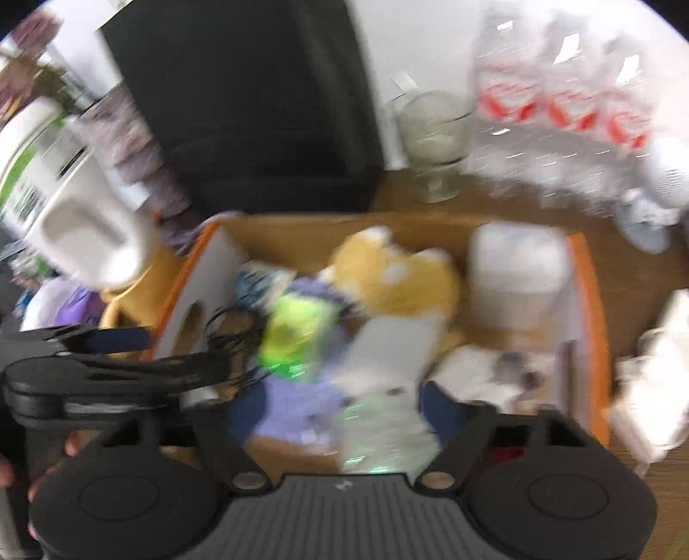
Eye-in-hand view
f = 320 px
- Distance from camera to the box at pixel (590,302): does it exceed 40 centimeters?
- nope
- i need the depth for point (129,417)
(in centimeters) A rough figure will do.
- Point (129,417) sits about 7 centimeters away.
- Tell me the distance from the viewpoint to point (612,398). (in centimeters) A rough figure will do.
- I'd say 19 centimeters.
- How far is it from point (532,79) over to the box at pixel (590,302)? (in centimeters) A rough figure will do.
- The distance is about 20 centimeters.
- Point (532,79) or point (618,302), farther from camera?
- Point (618,302) is deeper.
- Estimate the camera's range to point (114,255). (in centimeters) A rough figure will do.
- 27 centimeters from the camera.
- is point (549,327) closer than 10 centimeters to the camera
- nope
